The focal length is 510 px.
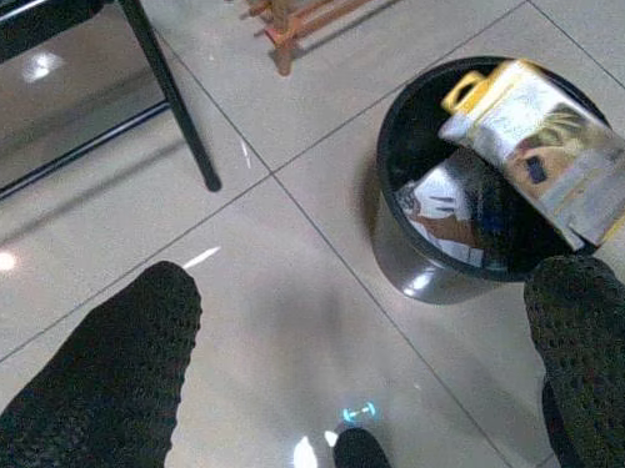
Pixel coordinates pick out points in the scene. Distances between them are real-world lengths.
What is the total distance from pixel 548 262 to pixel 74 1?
484 mm

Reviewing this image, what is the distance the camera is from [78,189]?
769mm

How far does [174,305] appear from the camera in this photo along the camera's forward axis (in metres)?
0.088

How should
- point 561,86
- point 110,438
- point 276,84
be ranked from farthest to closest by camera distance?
point 276,84 → point 561,86 → point 110,438

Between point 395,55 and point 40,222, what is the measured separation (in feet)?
1.998

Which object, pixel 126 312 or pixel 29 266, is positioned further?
pixel 29 266

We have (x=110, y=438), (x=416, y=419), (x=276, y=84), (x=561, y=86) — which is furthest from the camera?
(x=276, y=84)

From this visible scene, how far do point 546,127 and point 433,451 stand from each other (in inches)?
16.74

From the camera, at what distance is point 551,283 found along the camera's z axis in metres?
0.090

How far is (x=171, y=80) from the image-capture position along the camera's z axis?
1.973ft

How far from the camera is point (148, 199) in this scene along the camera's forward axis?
76.6 cm

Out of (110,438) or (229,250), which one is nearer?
(110,438)

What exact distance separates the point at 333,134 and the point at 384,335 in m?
0.317

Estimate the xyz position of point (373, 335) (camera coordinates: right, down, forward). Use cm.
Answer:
(8.2, 14.2, 70.5)

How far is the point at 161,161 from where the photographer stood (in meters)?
0.784

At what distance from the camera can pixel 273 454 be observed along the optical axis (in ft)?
2.160

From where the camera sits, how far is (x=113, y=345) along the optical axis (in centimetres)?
7.0

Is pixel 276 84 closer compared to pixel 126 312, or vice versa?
pixel 126 312

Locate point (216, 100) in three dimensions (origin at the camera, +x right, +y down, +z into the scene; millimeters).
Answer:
(-154, -210, 815)

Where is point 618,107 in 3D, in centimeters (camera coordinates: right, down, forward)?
(49.0, -20.3, 82.1)

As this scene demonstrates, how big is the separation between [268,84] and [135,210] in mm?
287

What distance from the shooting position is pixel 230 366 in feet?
2.276

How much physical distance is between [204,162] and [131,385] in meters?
0.671
